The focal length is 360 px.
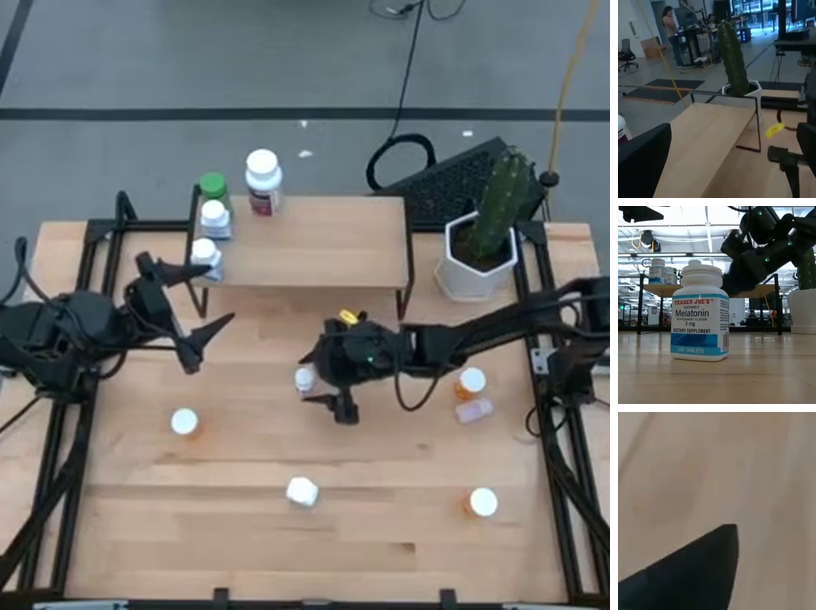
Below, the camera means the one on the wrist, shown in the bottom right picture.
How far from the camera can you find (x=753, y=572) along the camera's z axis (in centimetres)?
19.0

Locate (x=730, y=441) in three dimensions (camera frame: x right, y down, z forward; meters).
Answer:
(0.009, -0.045, 0.239)

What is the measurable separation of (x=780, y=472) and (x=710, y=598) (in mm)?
144

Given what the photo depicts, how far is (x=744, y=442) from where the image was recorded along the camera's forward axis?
237 mm

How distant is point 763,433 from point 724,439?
0.026 metres

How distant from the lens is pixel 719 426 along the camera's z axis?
248 mm

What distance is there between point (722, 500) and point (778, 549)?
0.045m

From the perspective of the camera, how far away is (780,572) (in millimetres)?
187

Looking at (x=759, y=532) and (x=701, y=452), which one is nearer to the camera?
(x=759, y=532)

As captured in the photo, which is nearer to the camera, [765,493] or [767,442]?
[765,493]

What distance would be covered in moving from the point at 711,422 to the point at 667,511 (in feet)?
0.237

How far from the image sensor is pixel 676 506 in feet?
0.717

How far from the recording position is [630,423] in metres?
0.260

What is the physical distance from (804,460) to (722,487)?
0.175 ft

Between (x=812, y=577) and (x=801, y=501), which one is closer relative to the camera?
(x=812, y=577)

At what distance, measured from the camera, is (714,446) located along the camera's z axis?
239mm

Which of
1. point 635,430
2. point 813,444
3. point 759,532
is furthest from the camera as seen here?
point 635,430

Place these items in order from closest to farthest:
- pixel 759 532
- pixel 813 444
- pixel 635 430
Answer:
1. pixel 759 532
2. pixel 813 444
3. pixel 635 430

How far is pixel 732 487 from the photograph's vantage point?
8.64 inches

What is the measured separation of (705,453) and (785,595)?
0.104 m

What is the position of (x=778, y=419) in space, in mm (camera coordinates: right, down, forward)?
(42, -63, 244)

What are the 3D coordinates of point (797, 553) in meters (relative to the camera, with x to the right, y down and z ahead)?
(0.043, 0.023, 0.191)

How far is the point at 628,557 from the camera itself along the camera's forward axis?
0.206 metres
